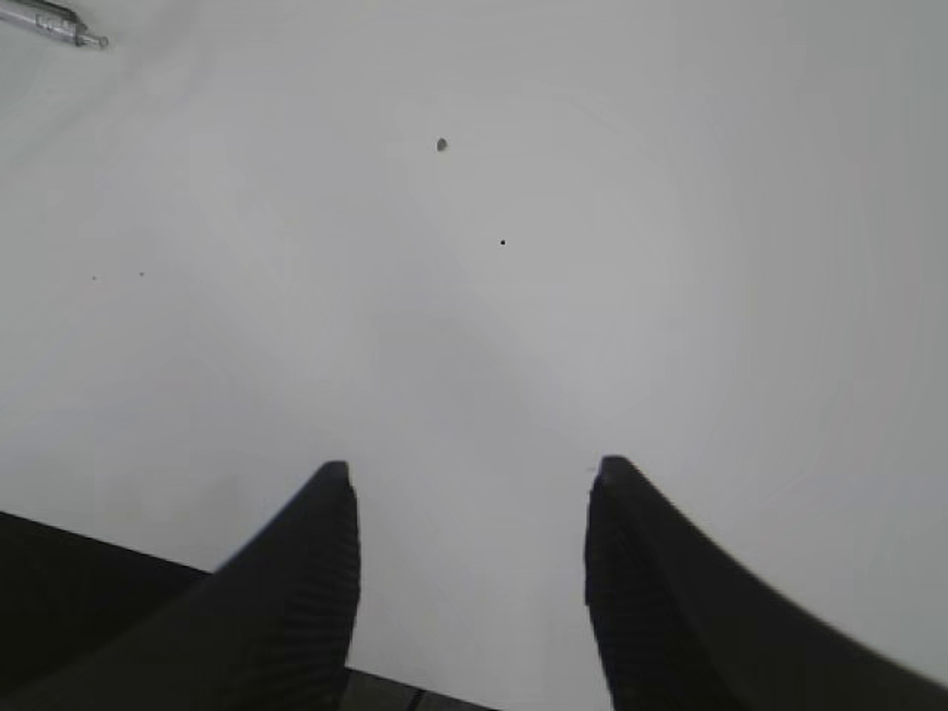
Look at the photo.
distance from camera to the grey pen at (67, 33) - 0.348 meters.
L/R of the grey pen at (67, 33) w.r.t. gripper - Left.
